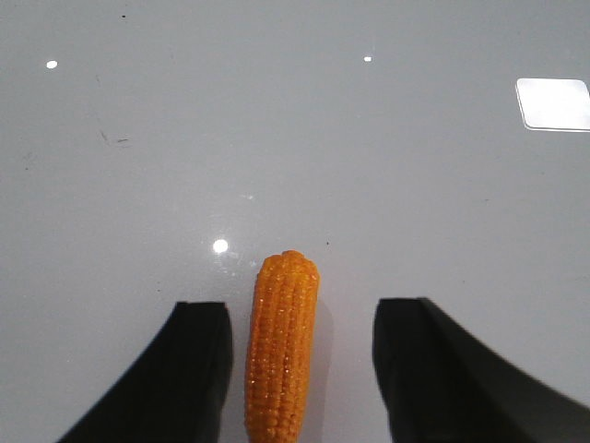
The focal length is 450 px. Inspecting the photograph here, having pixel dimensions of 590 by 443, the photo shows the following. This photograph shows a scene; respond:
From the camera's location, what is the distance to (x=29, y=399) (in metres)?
0.317

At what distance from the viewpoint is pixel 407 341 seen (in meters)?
0.103

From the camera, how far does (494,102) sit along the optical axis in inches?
18.21

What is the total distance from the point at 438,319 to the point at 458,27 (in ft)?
1.702

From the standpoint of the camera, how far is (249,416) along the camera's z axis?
28.0cm

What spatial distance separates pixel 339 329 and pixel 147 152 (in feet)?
0.829

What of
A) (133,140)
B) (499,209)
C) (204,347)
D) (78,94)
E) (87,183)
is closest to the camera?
(204,347)

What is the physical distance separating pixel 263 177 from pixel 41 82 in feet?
0.960

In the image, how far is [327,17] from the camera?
0.559 metres

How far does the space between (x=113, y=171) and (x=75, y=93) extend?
5.17 inches

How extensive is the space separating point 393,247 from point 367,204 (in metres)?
0.048

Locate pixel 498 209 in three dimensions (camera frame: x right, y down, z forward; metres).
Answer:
(0.176, -0.002, 0.390)

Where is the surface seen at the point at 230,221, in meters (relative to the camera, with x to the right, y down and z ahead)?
(-0.053, 0.009, 0.396)

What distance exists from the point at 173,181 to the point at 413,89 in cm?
26.4

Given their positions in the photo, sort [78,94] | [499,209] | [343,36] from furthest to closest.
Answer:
[343,36] > [78,94] > [499,209]

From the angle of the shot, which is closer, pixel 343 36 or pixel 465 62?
pixel 465 62

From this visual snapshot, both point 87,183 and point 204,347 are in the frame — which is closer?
point 204,347

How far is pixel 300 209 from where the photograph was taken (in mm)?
398

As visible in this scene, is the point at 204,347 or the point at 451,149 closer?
the point at 204,347

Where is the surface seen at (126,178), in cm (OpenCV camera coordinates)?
(-15.5, -3.0, 42.8)

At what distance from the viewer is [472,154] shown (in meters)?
0.426

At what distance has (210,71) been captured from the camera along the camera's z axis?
0.511 m

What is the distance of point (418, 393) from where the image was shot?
8.9cm
